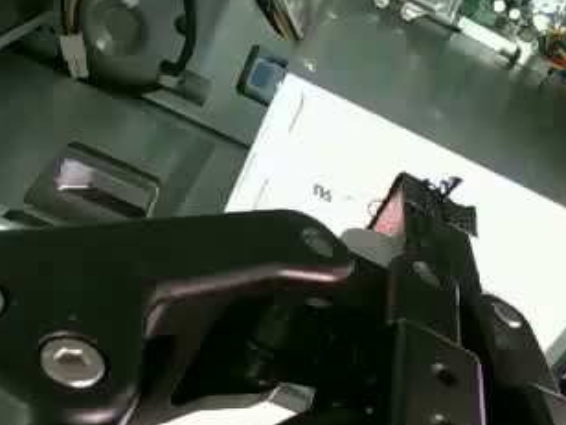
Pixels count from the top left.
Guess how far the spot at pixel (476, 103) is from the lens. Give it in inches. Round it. About 10 inches.
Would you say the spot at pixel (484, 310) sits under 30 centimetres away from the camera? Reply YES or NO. YES.
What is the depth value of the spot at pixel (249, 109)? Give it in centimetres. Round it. About 37 centimetres.
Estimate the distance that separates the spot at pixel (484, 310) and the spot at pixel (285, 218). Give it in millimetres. About 37 millimetres.
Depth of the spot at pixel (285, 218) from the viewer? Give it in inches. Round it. About 5 inches.
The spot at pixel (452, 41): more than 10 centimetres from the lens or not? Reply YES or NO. YES.
